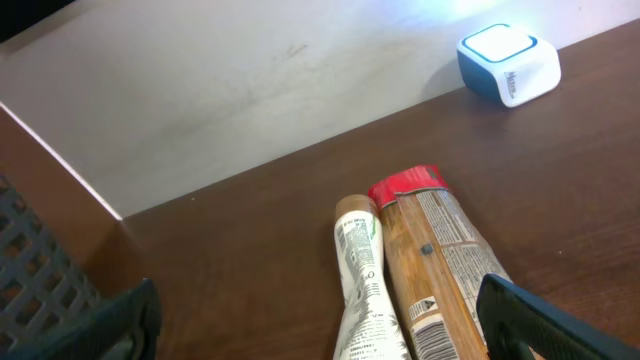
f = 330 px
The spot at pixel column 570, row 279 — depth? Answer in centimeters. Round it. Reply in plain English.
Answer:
Along the camera's viewing axis, the spot at pixel column 570, row 279 is 23 cm out.
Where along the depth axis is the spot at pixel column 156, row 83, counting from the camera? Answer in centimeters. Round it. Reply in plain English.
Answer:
From where the picture was taken, the spot at pixel column 156, row 83 is about 57 cm away.
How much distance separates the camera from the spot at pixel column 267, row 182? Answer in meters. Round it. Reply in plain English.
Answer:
Looking through the camera, the spot at pixel column 267, row 182 is about 0.58 m away.
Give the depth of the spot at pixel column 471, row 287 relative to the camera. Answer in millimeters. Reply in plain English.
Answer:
The camera sees the spot at pixel column 471, row 287 at a depth of 223 mm.
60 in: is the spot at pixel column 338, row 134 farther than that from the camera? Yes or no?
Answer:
No.
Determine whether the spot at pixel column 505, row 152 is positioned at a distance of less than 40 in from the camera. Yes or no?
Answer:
Yes.
